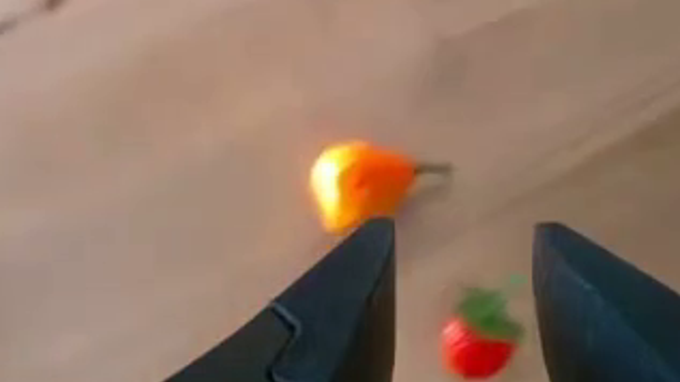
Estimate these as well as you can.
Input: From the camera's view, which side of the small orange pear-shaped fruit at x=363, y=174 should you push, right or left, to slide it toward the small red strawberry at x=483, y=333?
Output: Left
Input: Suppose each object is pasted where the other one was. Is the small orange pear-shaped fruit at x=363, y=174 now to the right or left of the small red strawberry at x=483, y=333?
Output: Right
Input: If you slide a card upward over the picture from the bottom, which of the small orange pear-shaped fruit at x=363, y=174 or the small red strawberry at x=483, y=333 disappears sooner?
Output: The small red strawberry
